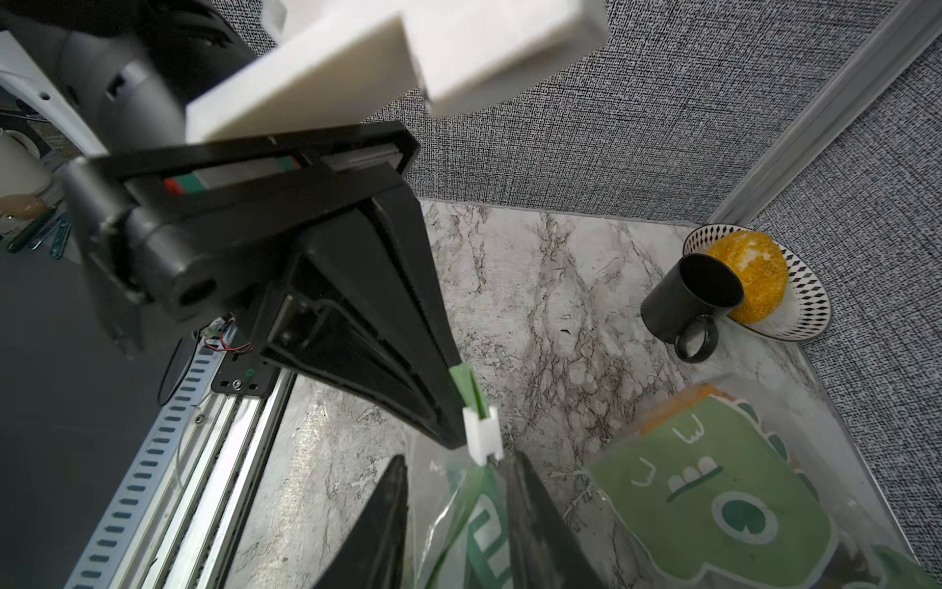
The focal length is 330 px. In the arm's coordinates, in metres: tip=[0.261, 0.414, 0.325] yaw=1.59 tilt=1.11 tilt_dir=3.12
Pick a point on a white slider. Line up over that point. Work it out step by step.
White slider: pixel (482, 429)
Where the gripper would land: (434, 529)
Error right in the image ≈ 0.005 m
Error up in the image ≈ 0.011 m
Image right, in the arm's axes = (cos(yaw), sin(yaw)) = (cos(1.59), sin(1.59)) = (-0.019, 1.000)
Image up, in the arm's axes = (-sin(yaw), cos(yaw)) = (-1.000, -0.019)
Move = error right × image right + error up × image up = 0.005 × (-0.019, 1.000) + 0.011 × (-1.000, -0.019) = (-0.011, 0.005) m
Goal = tip + move = (0.261, 0.414) + (-0.011, 0.005) = (0.250, 0.419) m
Length of the move = √((-0.011)² + 0.005²) = 0.012 m
Lined up to begin with (within 0.02 m)? 0.012 < 0.02, so yes
